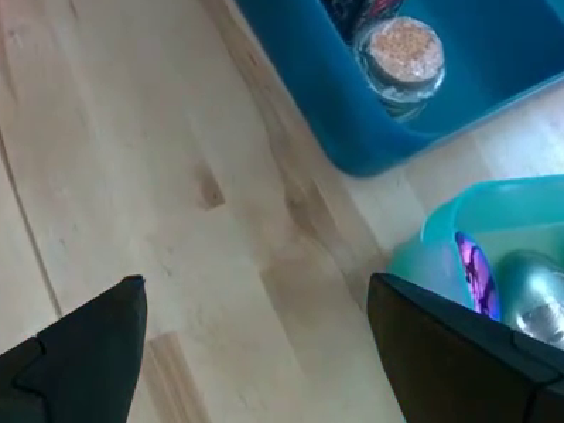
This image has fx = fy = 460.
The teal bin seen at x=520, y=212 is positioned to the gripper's right.
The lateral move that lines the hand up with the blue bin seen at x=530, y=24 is 163 mm to the right.
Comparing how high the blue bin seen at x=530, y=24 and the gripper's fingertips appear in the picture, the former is higher.
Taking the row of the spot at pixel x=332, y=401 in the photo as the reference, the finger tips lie above it.
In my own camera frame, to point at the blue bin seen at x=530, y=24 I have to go up.
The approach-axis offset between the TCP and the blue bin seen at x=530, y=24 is 187 mm.
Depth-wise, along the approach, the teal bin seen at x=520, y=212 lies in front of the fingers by 101 mm.
